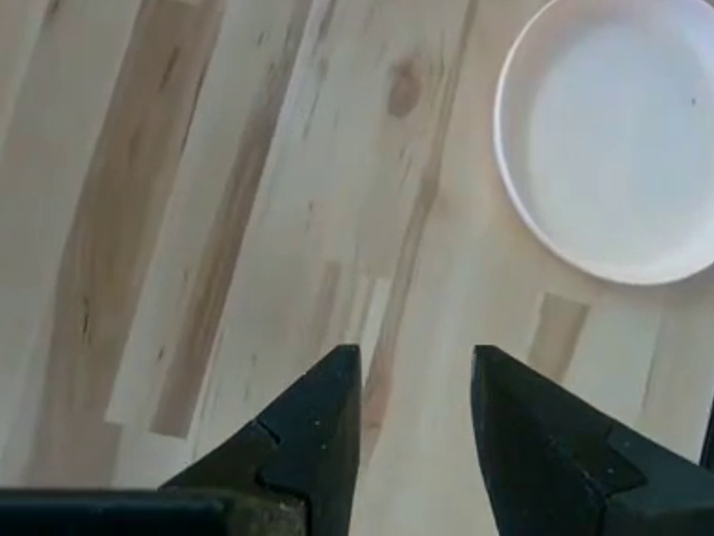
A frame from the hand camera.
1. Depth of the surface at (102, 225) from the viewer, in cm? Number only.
32.3
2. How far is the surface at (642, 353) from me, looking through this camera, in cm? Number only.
37.8
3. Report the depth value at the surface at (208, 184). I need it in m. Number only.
0.334
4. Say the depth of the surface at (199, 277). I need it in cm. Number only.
33.2
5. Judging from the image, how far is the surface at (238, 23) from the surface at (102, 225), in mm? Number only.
135
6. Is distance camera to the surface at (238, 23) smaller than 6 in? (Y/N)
N.
